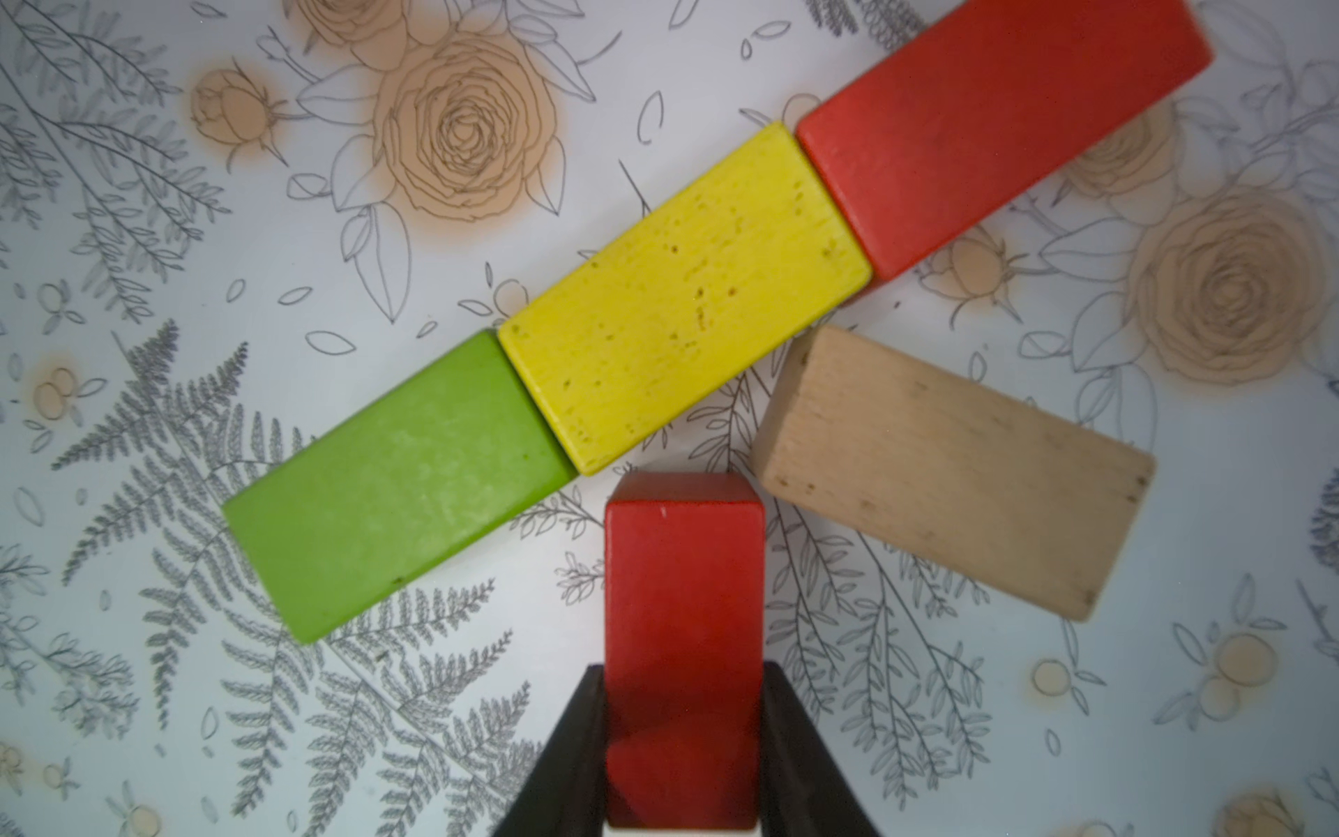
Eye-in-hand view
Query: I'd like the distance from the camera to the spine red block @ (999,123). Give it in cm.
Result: Around 8 centimetres.
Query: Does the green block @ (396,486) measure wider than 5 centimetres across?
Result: No.
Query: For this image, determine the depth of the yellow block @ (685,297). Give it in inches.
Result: The depth is 3 inches.
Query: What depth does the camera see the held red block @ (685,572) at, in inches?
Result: Around 3 inches.
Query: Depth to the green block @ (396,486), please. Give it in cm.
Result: 9 centimetres or so.
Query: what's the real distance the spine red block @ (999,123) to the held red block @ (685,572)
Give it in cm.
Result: Close to 9 centimetres.
